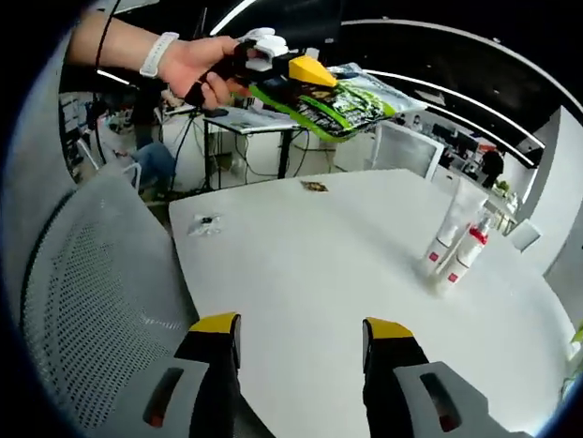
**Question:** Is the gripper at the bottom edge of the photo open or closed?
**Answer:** It is open.

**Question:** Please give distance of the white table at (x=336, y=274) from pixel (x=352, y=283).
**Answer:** 0.028 m.

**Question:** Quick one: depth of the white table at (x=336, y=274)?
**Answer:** 0.279 m.

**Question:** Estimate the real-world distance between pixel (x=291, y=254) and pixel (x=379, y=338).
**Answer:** 0.229 m.

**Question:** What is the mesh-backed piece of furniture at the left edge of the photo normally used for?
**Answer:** It is a chair, normally used for sitting on.

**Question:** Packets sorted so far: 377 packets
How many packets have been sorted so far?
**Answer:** 377 packets

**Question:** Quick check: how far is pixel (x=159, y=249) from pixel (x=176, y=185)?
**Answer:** 1.523 m.

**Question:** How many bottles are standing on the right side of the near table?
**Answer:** There are two bottles standing there.

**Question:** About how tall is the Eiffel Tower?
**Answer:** The Eiffel Tower is about 330 metres tall.

